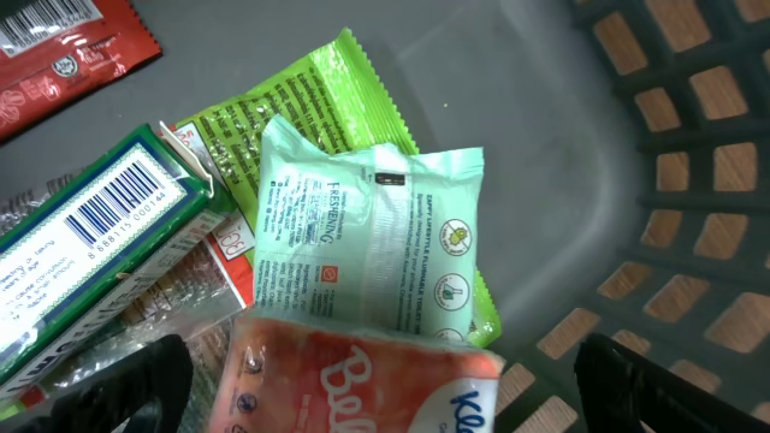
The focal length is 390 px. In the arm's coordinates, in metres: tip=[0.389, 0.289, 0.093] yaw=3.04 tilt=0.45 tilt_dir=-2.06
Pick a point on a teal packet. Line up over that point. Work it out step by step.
Teal packet: at (365, 254)
Spot straight below the gripper: (368, 325)
Error right in the image ≈ -0.001 m
Error up in the image ≈ 0.021 m
Image right, in the arm's axes = (cos(yaw), sin(yaw)) = (cos(3.04), sin(3.04)) = (-0.995, 0.101)
Image up, in the arm's axes = (-sin(yaw), cos(yaw)) = (-0.101, -0.995)
Move = error right * image right + error up * image up = -0.001 * (-0.995, 0.101) + 0.021 * (-0.101, -0.995) = (-0.001, -0.021) m
New position = tip + move = (0.389, 0.289) + (-0.001, -0.021) = (0.388, 0.268) m
Length of the move = sqrt((-0.001)^2 + (-0.021)^2) = 0.021 m
Lined up to begin with (within 0.02 m)? 0.021 >= 0.02, so no
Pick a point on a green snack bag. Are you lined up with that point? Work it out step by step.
Green snack bag: at (327, 94)
Spot straight below the gripper: (368, 325)
Error right in the image ≈ -0.012 m
Error up in the image ≈ 0.077 m
Image right, in the arm's axes = (cos(yaw), sin(yaw)) = (cos(3.04), sin(3.04)) = (-0.995, 0.101)
Image up, in the arm's axes = (-sin(yaw), cos(yaw)) = (-0.101, -0.995)
Move = error right * image right + error up * image up = -0.012 * (-0.995, 0.101) + 0.077 * (-0.101, -0.995) = (0.004, -0.078) m
New position = tip + move = (0.389, 0.289) + (0.004, -0.078) = (0.393, 0.211) m
Length of the move = sqrt(0.004^2 + (-0.078)^2) = 0.078 m
Lined up (within 0.02 m)? 0.078 >= 0.02, so no
